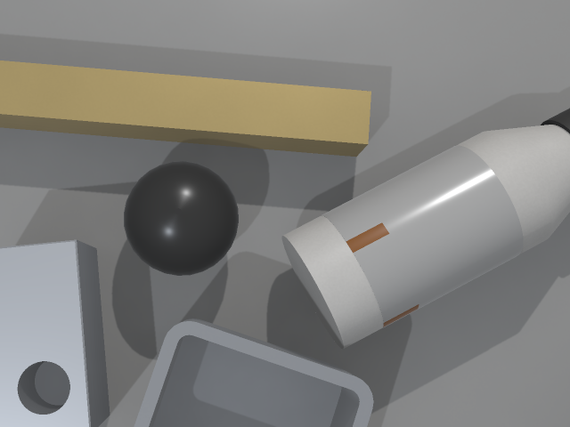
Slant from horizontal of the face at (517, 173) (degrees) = 10
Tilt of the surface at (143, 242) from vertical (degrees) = 40
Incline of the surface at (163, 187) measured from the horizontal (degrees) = 30
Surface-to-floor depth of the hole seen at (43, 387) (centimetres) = 2
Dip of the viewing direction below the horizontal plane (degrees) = 82
